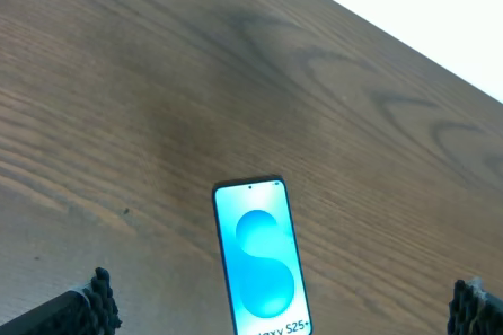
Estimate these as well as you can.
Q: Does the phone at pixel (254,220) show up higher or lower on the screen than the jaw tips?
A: In the image, the phone at pixel (254,220) appears higher than the jaw tips.
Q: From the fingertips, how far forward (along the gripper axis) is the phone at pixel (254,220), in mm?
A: About 229 mm along the axis.
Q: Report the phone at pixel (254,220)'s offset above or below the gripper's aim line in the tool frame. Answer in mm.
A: Move 122 mm down.
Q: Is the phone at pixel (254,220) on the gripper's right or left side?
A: For the phone at pixel (254,220), it's left.
